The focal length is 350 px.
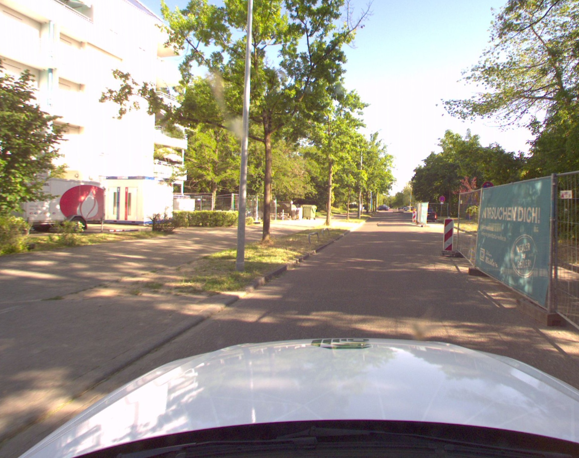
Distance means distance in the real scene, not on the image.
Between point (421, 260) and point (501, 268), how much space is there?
3.61 m

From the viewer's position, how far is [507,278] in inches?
230

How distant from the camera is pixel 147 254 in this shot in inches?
406

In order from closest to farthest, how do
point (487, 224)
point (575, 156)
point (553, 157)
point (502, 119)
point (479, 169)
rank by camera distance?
point (487, 224), point (575, 156), point (553, 157), point (502, 119), point (479, 169)

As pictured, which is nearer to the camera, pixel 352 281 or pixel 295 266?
pixel 352 281

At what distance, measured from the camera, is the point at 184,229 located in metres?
19.0

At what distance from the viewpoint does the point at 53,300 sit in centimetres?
586

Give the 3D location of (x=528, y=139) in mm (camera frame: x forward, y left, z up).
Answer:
(14436, -10766, 3952)

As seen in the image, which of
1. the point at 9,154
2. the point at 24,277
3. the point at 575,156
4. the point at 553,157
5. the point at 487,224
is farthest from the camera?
the point at 9,154

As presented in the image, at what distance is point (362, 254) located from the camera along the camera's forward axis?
37.5 ft

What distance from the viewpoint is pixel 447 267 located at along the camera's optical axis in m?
8.52

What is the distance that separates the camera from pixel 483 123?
14.4m

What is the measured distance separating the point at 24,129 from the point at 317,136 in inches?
606

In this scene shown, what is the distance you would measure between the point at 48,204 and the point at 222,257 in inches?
336

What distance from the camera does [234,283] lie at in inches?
273

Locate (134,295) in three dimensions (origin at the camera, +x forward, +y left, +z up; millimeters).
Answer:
(6241, 2452, -1038)

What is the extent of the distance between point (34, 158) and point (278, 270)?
800 cm

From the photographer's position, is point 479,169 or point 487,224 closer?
point 487,224

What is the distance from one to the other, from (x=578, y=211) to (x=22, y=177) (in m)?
16.1

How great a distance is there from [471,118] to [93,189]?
16027 mm

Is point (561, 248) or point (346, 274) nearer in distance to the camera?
point (346, 274)

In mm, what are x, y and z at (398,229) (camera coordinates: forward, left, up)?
(22697, -7317, -65)

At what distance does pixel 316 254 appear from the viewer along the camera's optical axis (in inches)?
463
